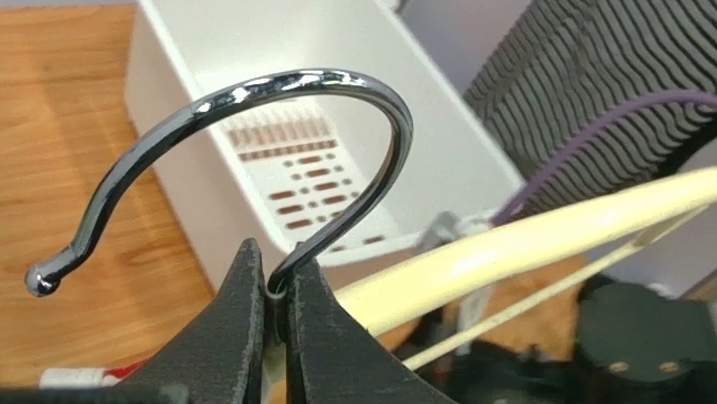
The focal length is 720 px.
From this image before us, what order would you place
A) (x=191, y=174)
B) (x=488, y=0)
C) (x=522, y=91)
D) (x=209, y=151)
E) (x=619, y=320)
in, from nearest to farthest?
(x=619, y=320)
(x=209, y=151)
(x=191, y=174)
(x=522, y=91)
(x=488, y=0)

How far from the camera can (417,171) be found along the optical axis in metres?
0.738

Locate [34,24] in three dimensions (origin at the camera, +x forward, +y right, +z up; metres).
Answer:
(0.754, -0.360, 0.196)

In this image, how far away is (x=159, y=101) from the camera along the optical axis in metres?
0.624

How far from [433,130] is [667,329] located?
0.387m

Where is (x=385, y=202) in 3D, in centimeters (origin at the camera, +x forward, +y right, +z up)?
(77.6, 2.5, 0.1)

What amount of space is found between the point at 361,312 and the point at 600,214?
0.076 metres

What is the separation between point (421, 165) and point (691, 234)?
344mm

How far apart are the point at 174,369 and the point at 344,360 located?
0.021 meters

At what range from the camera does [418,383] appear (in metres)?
0.082

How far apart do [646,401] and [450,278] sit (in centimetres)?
22.9

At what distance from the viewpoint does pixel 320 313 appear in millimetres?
105

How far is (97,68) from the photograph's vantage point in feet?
2.483

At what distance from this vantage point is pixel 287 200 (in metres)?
0.729

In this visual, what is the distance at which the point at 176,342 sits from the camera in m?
0.093

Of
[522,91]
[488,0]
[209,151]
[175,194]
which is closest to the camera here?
[209,151]

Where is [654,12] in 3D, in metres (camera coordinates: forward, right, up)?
(0.634, 0.250, 0.162)

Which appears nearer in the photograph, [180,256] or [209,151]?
[209,151]

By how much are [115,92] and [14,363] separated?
1.064 ft

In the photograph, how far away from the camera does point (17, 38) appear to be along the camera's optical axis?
73.1 cm

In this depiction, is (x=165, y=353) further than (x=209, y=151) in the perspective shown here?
No

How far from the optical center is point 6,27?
0.734m
